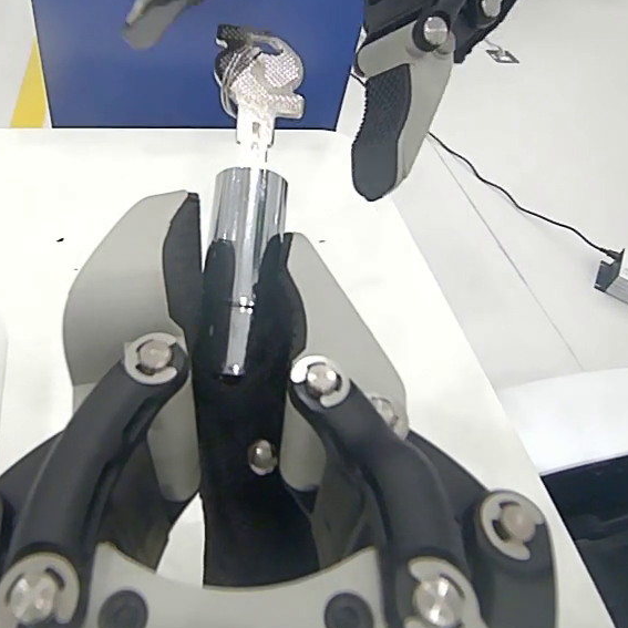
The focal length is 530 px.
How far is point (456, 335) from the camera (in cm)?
47.0
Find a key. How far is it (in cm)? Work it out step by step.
Pixel: (258, 71)
Opposite edges: (221, 93), (295, 90)
Size in the image = √((295 - 221)² + (93 - 90)²) = 74 px
Actual size ≈ 2.1 cm
Distance from the camera = focal length · actual size / size in the image = 530 · 2.1 / 74 = 15.0 cm
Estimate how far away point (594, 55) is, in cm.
255.7
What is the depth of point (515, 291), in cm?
138.6
